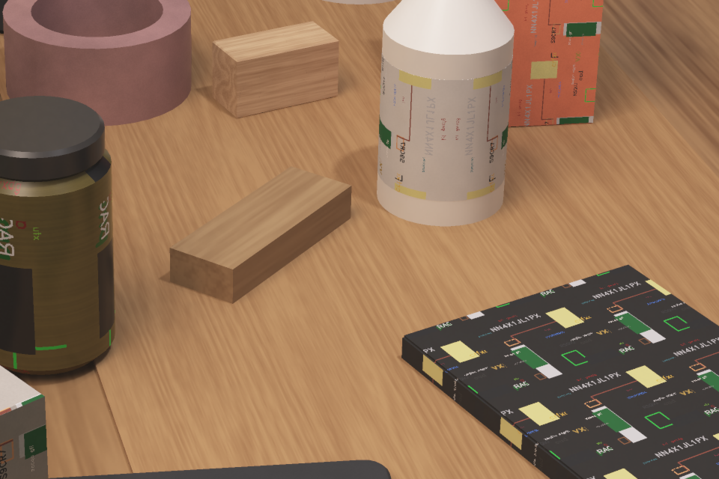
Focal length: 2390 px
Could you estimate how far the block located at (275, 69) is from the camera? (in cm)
136.4

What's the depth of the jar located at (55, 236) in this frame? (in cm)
108.0

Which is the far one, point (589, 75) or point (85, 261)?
point (589, 75)

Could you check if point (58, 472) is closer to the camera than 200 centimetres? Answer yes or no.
Yes.

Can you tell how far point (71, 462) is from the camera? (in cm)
106.2

